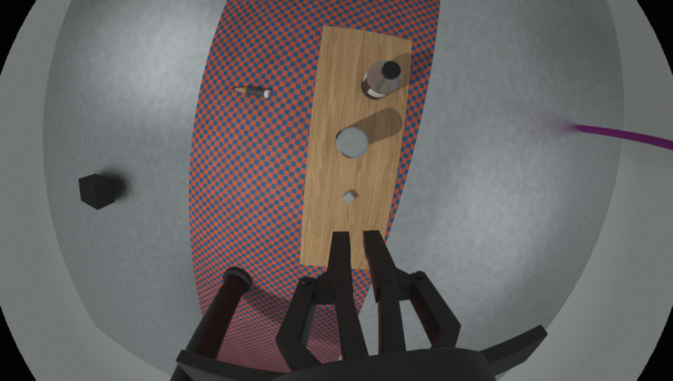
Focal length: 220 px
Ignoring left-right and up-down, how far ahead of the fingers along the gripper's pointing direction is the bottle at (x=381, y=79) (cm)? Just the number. 25.2
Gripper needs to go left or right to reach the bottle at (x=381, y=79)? right
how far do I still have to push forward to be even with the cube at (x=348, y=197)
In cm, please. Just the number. 34.9
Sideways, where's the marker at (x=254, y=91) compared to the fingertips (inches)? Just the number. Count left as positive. 7.8
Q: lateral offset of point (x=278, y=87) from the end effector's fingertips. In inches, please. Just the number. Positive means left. 5.8
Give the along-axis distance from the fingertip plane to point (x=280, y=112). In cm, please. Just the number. 37.6
